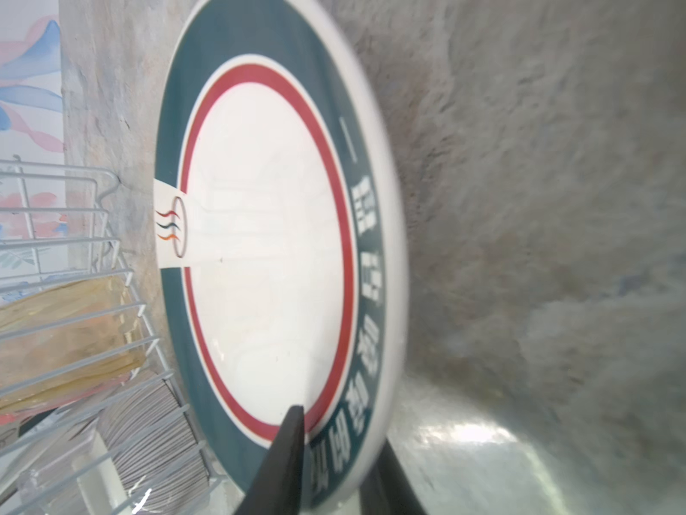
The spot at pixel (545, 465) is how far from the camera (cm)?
Maybe 8.1 centimeters.

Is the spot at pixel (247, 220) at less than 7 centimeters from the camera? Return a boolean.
false

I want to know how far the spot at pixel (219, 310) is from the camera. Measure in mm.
About 151 millimeters from the camera.

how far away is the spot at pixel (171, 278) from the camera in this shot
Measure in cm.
The camera is 17.7 centimeters from the spot at pixel (171, 278).

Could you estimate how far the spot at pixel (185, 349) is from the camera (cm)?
It's 17.6 centimeters away.

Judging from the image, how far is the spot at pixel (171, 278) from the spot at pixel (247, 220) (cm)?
Somewhere around 8.8 centimeters.

